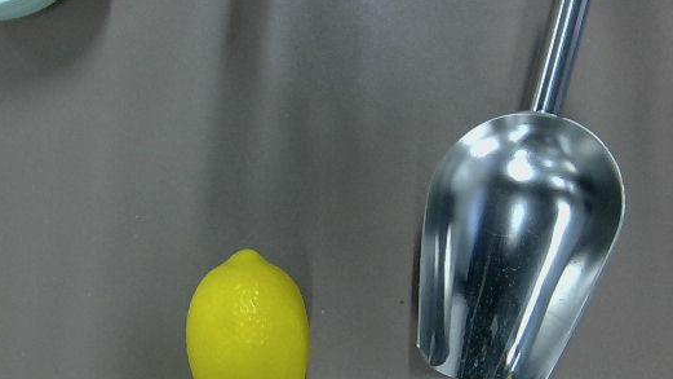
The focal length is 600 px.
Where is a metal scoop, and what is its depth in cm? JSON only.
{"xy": [517, 255], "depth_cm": 31.8}
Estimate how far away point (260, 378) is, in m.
0.287
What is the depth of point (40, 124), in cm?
37.8
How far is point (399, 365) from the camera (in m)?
0.341
